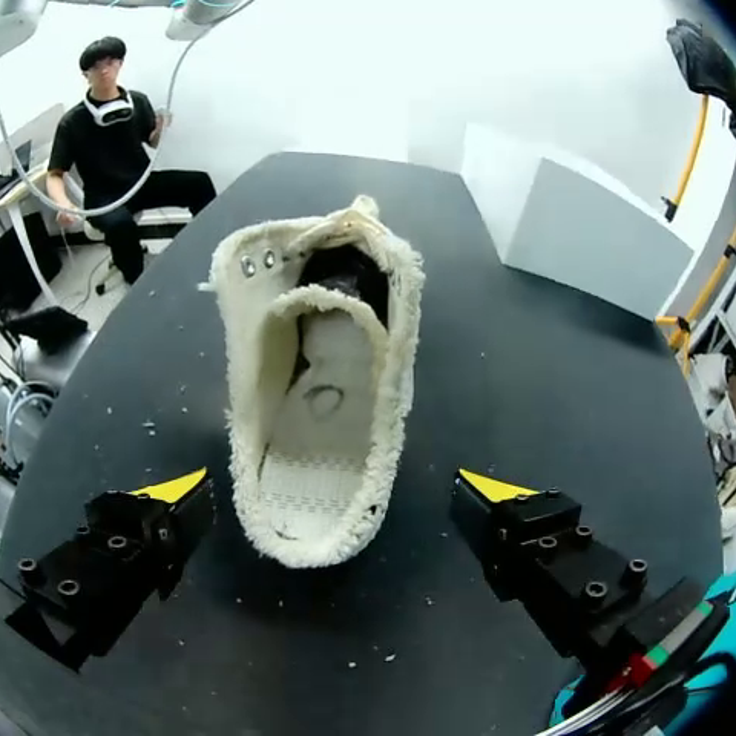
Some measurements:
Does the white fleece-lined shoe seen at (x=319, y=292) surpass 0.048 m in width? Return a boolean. true
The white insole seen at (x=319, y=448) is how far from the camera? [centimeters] 17.1 cm
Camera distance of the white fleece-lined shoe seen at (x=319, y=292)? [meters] 0.138 m
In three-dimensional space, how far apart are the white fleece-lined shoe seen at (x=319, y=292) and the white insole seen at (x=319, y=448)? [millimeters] 84 mm
